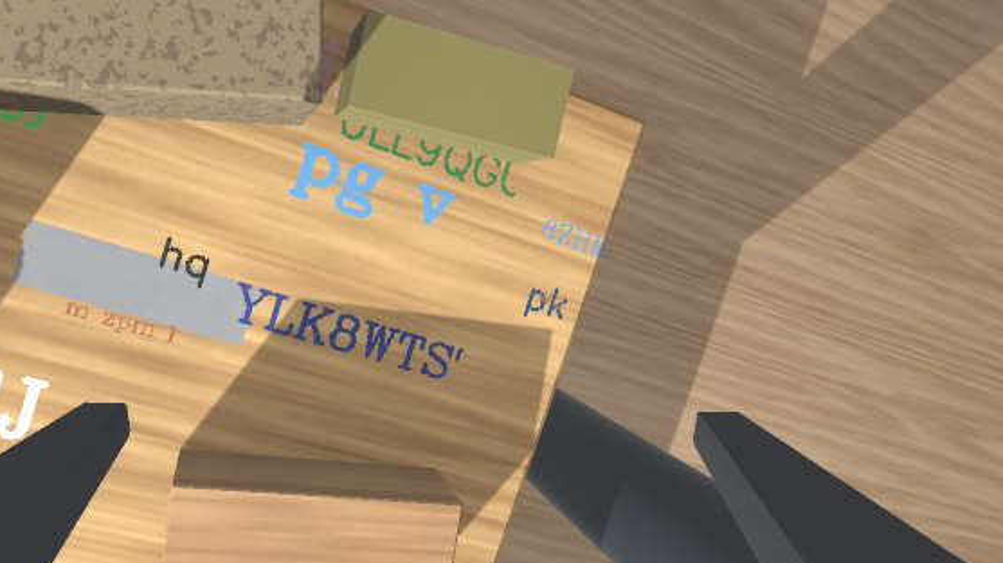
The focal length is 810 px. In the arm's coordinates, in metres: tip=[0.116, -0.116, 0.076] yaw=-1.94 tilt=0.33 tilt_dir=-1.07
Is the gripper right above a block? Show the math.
Block: at (307, 544)
Spot straight below the gripper: (341, 331)
Error right in the image: about -0.012 m
Error up in the image: about -0.049 m
Image right, in the arm's axes = (cos(yaw), sin(yaw)) = (cos(-1.94), sin(-1.94)) = (-0.361, -0.933)
Image up, in the arm's axes = (-sin(yaw), cos(yaw)) = (0.933, -0.361)
Move = error right * image right + error up * image up = -0.012 * (-0.361, -0.933) + (-0.049) * (0.933, -0.361) = (-0.041, 0.029) m
Target = tip + move = (0.116, -0.116) + (-0.041, 0.029) = (0.075, -0.087) m
Distance to move = sqrt((-0.041)^2 + 0.029^2) = 0.050 m
Lined up (within 0.02 m)? 0.050 >= 0.02, so no
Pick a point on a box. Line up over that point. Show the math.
Box: at (116, 56)
Spot straight below the gripper: (341, 331)
Error right in the image: about -0.050 m
Error up in the image: about 0.062 m
Image right, in the arm's axes = (cos(yaw), sin(yaw)) = (cos(-1.94), sin(-1.94)) = (-0.361, -0.933)
Image up, in the arm's axes = (-sin(yaw), cos(yaw)) = (0.933, -0.361)
Move = error right * image right + error up * image up = -0.050 * (-0.361, -0.933) + 0.062 * (0.933, -0.361) = (0.076, 0.024) m
Target = tip + move = (0.116, -0.116) + (0.076, 0.024) = (0.192, -0.092) m
Distance to move = sqrt(0.076^2 + 0.024^2) = 0.080 m
Lined up already (within 0.02 m)? 0.080 >= 0.02, so no
